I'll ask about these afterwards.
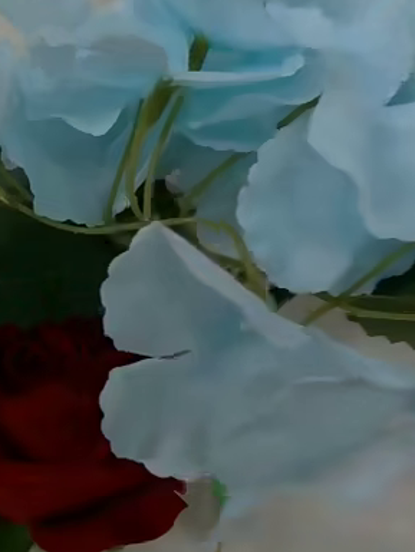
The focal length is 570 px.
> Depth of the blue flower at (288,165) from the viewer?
about 0.100 metres
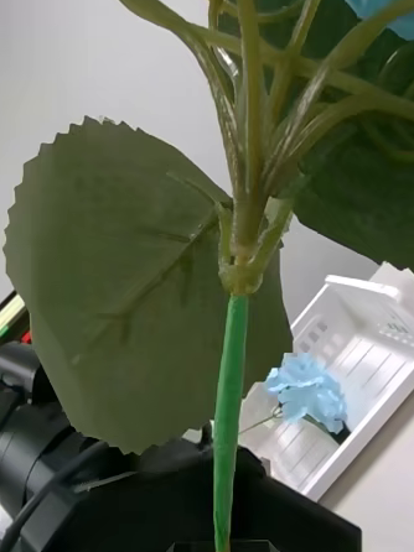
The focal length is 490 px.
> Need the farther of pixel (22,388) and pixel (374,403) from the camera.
pixel (374,403)
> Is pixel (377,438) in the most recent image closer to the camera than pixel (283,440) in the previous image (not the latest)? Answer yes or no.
no
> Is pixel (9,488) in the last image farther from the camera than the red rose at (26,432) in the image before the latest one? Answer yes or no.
yes
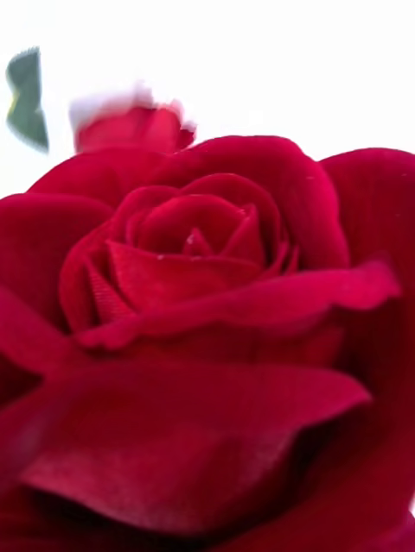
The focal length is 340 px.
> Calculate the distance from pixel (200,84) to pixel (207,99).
about 0.018 metres
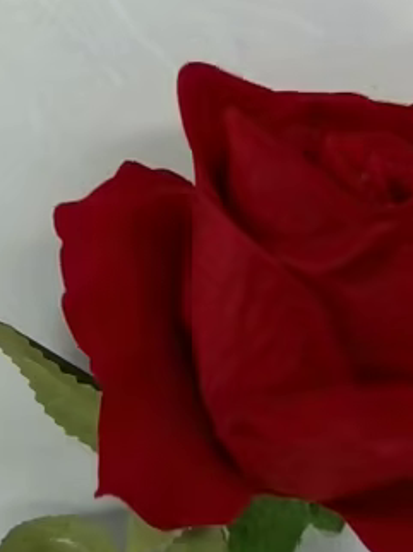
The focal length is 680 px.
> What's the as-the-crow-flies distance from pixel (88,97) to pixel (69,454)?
about 0.086 metres
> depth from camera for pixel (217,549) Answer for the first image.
about 0.214 metres
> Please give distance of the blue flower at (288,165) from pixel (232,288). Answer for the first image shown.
about 0.029 metres
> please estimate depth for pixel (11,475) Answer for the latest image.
about 0.175 metres
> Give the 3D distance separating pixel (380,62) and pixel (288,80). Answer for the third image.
about 0.066 metres
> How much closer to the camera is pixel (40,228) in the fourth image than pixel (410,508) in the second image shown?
0.377 metres
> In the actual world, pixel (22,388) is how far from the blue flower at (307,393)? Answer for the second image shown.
about 0.507 metres
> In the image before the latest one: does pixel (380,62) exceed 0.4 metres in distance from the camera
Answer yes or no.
no
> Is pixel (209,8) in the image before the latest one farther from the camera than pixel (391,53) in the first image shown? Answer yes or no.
yes
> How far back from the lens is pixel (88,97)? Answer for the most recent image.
about 0.140 metres
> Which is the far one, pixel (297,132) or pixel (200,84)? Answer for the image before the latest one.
pixel (297,132)
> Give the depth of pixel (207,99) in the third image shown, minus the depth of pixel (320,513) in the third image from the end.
0.058 metres
